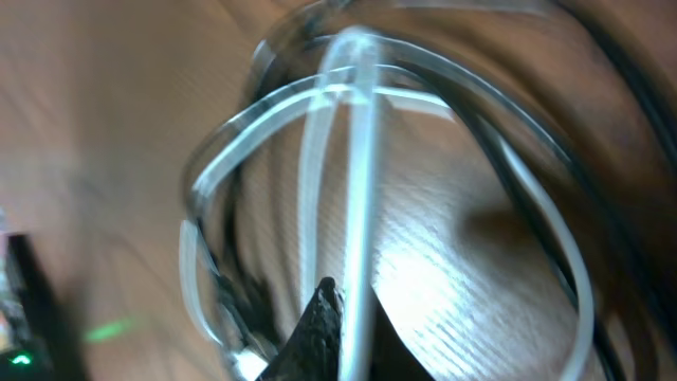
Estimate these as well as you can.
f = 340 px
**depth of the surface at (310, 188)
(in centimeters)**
~15.7 cm

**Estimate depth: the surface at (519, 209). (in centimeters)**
~10.5 cm

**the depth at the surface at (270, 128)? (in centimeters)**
~17.0 cm

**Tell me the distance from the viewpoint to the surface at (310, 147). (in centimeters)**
~15.6 cm

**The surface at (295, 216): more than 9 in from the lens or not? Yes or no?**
no

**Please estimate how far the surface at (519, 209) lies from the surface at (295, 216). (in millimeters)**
~95 mm

